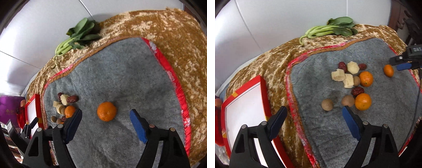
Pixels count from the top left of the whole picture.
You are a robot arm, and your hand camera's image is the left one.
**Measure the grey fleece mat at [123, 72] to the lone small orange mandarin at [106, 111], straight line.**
roughly 7.8 cm

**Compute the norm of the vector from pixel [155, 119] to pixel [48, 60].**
roughly 46.4 cm

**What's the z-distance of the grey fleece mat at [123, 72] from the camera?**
roughly 14.8 cm

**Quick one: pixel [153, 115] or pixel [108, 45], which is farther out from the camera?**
pixel [108, 45]

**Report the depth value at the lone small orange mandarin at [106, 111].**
roughly 13.5 cm

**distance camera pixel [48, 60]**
roughly 30.3 cm

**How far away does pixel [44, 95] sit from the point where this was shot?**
roughly 24.7 cm

